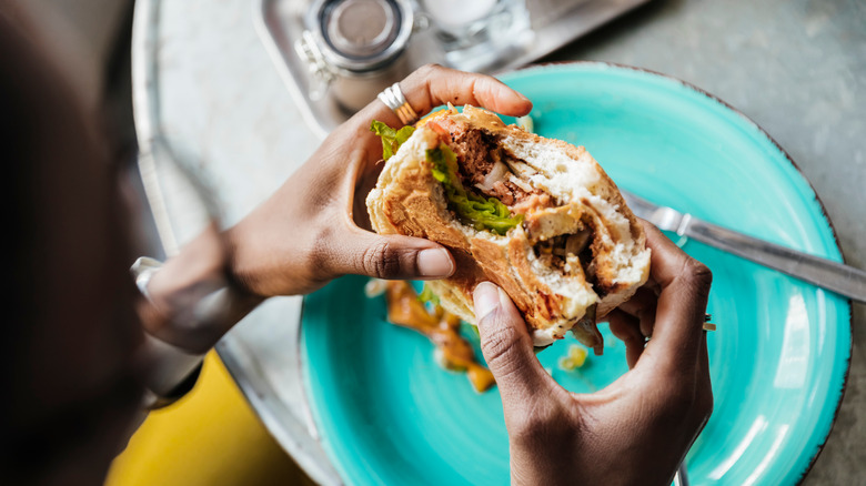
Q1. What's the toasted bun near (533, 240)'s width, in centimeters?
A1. 11.1 cm.

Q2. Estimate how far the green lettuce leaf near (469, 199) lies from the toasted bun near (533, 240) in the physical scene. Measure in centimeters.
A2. 3.4 cm.

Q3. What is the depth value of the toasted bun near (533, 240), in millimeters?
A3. 296 mm.

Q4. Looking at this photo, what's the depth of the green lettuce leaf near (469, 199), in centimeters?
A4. 31.0 cm.

